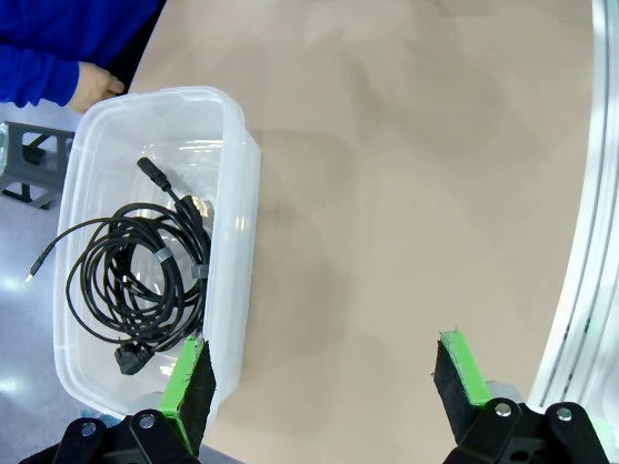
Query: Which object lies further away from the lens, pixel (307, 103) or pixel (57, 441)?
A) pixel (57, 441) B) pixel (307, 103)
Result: A
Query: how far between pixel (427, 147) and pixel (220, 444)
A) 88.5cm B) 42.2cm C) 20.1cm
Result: B
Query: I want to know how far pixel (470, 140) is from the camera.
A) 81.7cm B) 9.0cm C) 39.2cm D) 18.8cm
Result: C
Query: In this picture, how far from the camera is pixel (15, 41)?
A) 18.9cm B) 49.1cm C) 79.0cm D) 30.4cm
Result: B
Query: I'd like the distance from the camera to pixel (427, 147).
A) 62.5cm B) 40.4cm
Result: B
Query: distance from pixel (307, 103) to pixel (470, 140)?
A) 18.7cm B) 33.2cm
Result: A
